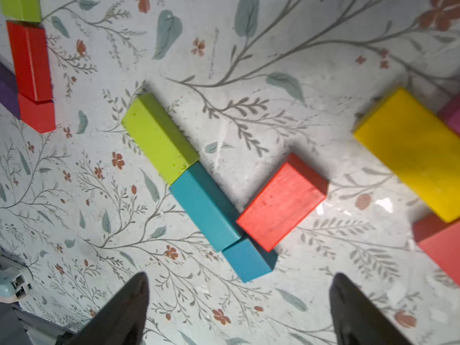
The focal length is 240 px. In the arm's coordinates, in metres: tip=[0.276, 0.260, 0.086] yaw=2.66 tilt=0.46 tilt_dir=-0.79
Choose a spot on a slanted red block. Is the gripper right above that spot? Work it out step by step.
Slanted red block: pixel (282, 201)
Going straight down, the gripper lands at: (288, 203)
Error right in the image ≈ -0.004 m
Error up in the image ≈ 0.001 m
Image right, in the arm's axes = (cos(yaw), sin(yaw)) = (cos(2.66), sin(2.66)) = (-0.886, 0.463)
Image up, in the arm's axes = (-sin(yaw), cos(yaw)) = (-0.463, -0.886)
Move = error right · image right + error up · image up = -0.004 · (-0.886, 0.463) + 0.001 · (-0.463, -0.886) = (0.003, -0.003) m
Target = tip + move = (0.276, 0.260) + (0.003, -0.003) = (0.279, 0.257) m
Length of the move = √(0.003² + (-0.003)²) = 0.004 m
Lined up (within 0.02 m)? 0.004 < 0.02, so yes
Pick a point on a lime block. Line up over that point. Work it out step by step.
Lime block: pixel (160, 138)
Going straight down, the gripper lands at: (288, 203)
Error right in the image ≈ -0.094 m
Error up in the image ≈ 0.028 m
Image right, in the arm's axes = (cos(yaw), sin(yaw)) = (cos(2.66), sin(2.66)) = (-0.886, 0.463)
Image up, in the arm's axes = (-sin(yaw), cos(yaw)) = (-0.463, -0.886)
Move = error right · image right + error up · image up = -0.094 · (-0.886, 0.463) + 0.028 · (-0.463, -0.886) = (0.070, -0.068) m
Target = tip + move = (0.276, 0.260) + (0.070, -0.068) = (0.346, 0.192) m
Length of the move = √(0.070² + (-0.068)²) = 0.098 m
Lined up before moving (within 0.02 m)? 0.098 ≥ 0.02, so no
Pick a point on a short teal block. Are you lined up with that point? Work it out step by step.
Short teal block: pixel (247, 260)
Going straight down, the gripper lands at: (288, 203)
Error right in the image ≈ -0.026 m
Error up in the image ≈ -0.050 m
Image right, in the arm's axes = (cos(yaw), sin(yaw)) = (cos(2.66), sin(2.66)) = (-0.886, 0.463)
Image up, in the arm's axes = (-sin(yaw), cos(yaw)) = (-0.463, -0.886)
Move = error right · image right + error up · image up = -0.026 · (-0.886, 0.463) + (-0.050) · (-0.463, -0.886) = (0.046, 0.032) m
Target = tip + move = (0.276, 0.260) + (0.046, 0.032) = (0.322, 0.292) m
Length of the move = √(0.046² + 0.032²) = 0.056 m
Lined up (within 0.02 m)? 0.056 ≥ 0.02, so no
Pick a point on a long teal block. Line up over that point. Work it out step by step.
Long teal block: pixel (206, 206)
Going straight down, the gripper lands at: (288, 203)
Error right in the image ≈ -0.059 m
Error up in the image ≈ -0.017 m
Image right, in the arm's axes = (cos(yaw), sin(yaw)) = (cos(2.66), sin(2.66)) = (-0.886, 0.463)
Image up, in the arm's axes = (-sin(yaw), cos(yaw)) = (-0.463, -0.886)
Move = error right · image right + error up · image up = -0.059 · (-0.886, 0.463) + (-0.017) · (-0.463, -0.886) = (0.060, -0.012) m
Target = tip + move = (0.276, 0.260) + (0.060, -0.012) = (0.336, 0.248) m
Length of the move = √(0.060² + (-0.012)²) = 0.061 m
Lined up before moving (within 0.02 m)? 0.061 ≥ 0.02, so no
